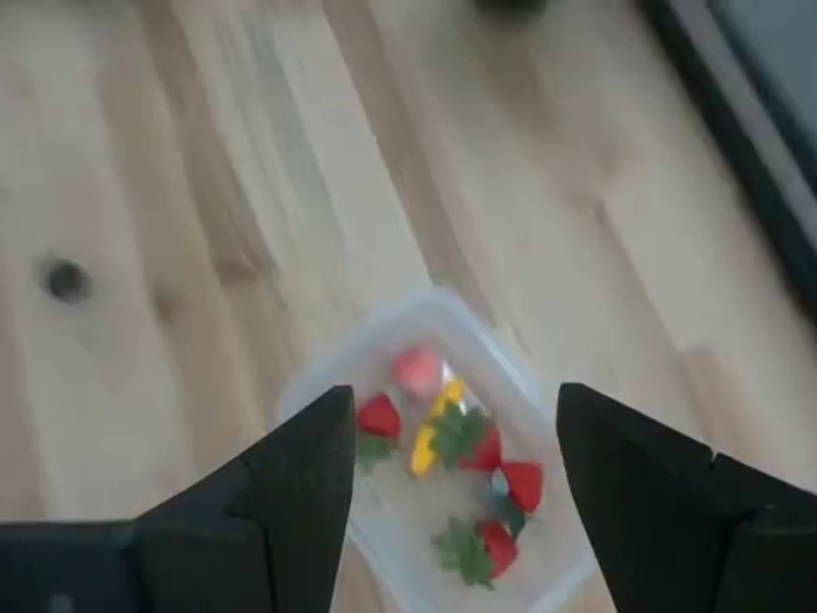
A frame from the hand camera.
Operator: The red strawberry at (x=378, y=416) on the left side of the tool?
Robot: yes
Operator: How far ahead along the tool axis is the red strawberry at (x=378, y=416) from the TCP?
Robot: 180 mm
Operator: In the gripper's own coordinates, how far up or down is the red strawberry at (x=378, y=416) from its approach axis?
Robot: 113 mm down
